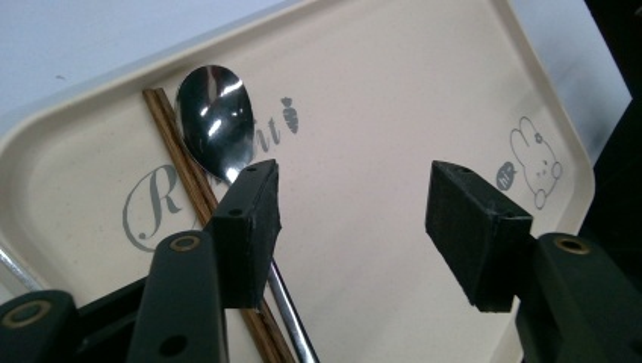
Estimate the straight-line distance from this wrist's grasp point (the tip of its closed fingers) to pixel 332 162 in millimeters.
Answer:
76

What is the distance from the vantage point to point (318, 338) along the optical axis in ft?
0.539

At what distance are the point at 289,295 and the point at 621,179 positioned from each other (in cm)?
41.0

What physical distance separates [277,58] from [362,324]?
0.502 ft

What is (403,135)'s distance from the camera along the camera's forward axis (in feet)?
0.718

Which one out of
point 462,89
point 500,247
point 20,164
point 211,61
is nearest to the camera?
point 500,247

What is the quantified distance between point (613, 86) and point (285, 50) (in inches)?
17.48

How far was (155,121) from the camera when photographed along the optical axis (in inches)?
5.64

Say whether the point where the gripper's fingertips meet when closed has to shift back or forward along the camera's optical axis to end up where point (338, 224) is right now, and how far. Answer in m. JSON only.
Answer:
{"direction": "forward", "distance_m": 0.070}

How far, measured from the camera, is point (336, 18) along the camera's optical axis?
0.675ft

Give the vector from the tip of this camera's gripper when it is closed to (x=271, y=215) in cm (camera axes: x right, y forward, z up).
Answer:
(-2.4, -1.4, -0.8)

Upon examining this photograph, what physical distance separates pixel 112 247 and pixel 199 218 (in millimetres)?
34

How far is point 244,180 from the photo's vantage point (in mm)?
92

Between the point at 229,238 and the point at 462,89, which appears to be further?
the point at 462,89

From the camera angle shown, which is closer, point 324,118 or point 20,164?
point 20,164

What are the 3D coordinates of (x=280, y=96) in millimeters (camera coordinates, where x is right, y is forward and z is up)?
(-22, 177, 46)

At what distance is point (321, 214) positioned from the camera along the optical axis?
0.178 metres

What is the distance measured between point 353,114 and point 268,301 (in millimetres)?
117

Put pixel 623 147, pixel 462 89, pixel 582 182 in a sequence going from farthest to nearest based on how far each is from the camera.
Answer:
pixel 623 147 → pixel 582 182 → pixel 462 89

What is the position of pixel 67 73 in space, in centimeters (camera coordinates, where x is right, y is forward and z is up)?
(-10.4, 13.3, 4.4)

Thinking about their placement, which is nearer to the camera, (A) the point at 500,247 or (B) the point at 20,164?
(A) the point at 500,247

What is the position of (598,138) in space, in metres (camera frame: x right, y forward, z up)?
(0.311, 0.365, 0.049)

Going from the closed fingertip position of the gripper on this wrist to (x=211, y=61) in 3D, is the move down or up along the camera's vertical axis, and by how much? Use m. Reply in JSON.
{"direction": "up", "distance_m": 0.060}

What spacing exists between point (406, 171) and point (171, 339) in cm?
18.6

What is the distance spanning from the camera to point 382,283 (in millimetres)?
190

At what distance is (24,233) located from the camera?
11.5 cm

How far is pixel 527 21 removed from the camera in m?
0.326
